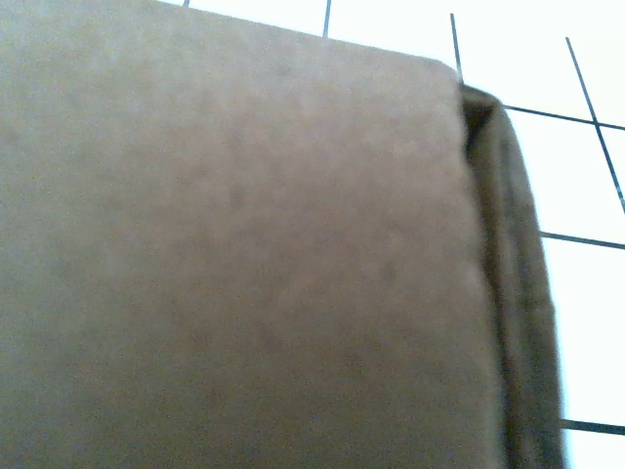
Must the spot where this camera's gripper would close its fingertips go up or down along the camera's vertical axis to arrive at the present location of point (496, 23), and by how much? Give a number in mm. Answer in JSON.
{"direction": "up", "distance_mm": 209}

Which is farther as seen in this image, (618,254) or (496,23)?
(496,23)

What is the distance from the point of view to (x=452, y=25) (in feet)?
0.984

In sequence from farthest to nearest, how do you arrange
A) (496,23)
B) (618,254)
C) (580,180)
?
1. (496,23)
2. (580,180)
3. (618,254)

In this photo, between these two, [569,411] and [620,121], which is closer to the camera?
[569,411]

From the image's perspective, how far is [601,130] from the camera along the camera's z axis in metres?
0.269

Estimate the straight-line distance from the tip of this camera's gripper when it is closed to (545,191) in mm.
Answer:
210

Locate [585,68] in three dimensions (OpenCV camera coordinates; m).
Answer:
(0.214, -0.133, 0.300)

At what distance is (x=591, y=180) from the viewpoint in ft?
0.807

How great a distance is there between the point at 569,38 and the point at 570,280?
22.8cm

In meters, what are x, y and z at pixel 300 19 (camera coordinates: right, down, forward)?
(-0.009, -0.159, 0.277)

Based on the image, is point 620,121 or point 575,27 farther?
point 575,27

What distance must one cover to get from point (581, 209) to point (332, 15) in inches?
8.53

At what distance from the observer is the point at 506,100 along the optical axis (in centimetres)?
26.9

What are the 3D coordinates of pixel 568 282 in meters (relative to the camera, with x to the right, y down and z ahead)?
(0.140, 0.024, 0.208)

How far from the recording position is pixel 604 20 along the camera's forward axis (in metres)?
0.336

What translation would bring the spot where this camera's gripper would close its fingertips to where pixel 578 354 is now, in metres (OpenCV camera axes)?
(0.131, 0.023, 0.097)

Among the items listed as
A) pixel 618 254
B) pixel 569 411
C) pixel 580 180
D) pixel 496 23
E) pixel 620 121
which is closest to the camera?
pixel 569 411

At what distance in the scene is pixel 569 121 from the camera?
0.268 m

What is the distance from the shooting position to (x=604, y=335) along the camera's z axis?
197 mm

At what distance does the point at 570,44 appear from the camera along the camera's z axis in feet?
1.021

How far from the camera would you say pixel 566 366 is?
0.187m

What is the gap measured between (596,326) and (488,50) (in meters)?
0.212

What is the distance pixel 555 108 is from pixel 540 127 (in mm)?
26

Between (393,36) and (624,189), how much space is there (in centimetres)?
18.8

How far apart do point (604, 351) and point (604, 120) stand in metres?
0.174
